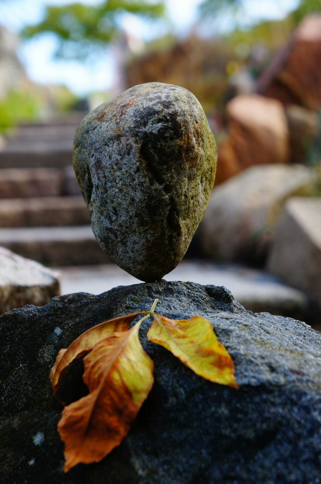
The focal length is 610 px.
distance from camera to the blurred stone slab at pixel (204, 274) (centimetres): 166
camera range to the brown stone at pixel (250, 211) (centimetres): 185
the orange rock in background at pixel (253, 136) ↔ the brown stone at pixel (250, 211) distance (centimetres): 71
